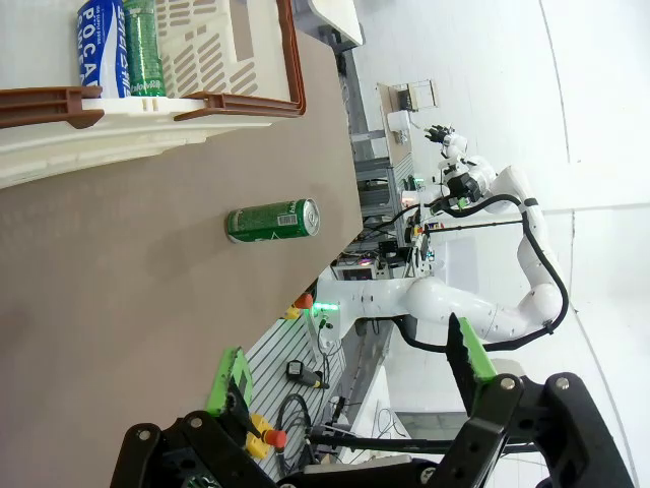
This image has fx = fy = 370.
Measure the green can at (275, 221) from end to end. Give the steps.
Actual size: about 14.0 cm
Edge pixels: (226, 227), (319, 216)
Apparent size = sqrt((319 - 226)^2 + (227 - 216)^2) = 94 px
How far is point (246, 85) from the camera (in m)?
0.337
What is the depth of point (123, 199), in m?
0.362
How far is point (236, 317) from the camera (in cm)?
54.8
